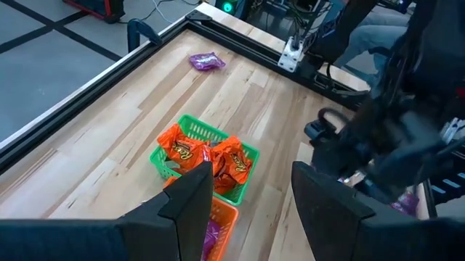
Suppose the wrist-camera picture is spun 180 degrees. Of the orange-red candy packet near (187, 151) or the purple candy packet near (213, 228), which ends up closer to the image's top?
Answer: the purple candy packet
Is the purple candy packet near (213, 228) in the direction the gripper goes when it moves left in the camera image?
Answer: yes
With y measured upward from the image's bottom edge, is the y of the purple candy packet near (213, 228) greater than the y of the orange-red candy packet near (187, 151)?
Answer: no
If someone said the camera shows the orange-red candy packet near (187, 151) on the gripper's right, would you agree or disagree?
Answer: disagree
